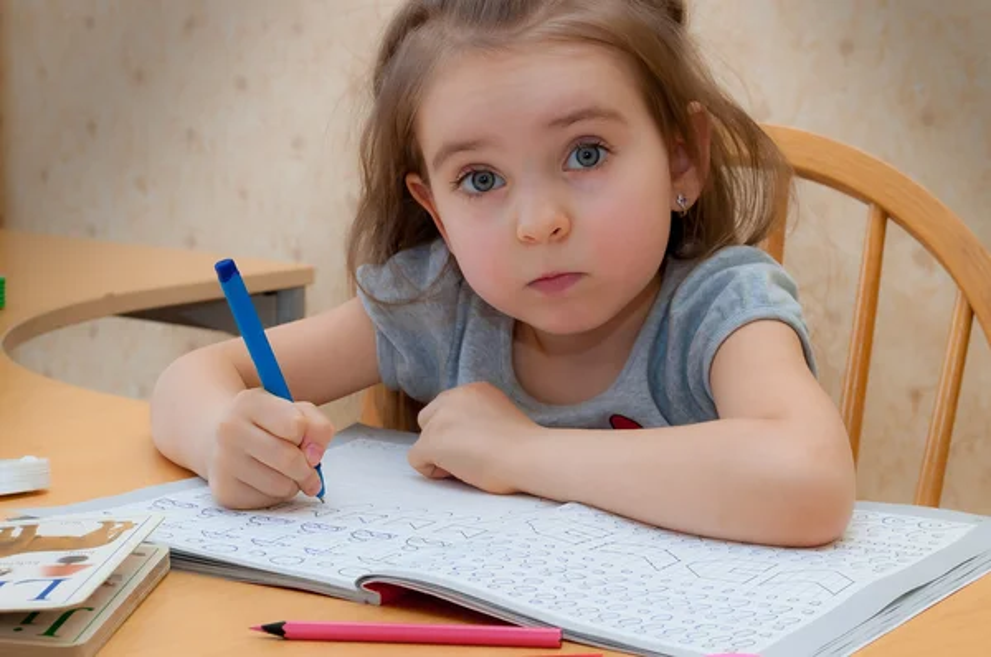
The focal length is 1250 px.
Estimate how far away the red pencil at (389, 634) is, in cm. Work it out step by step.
Edges: (252, 628), (563, 638)
Physical size across the view ≈ 13.2 cm
Size in pixels = sqrt((563 - 252)^2 + (638 - 628)^2) = 311 px
Distance = focal length * physical size / size in pixels = 1250 * 13.2 / 311 = 53.1 cm
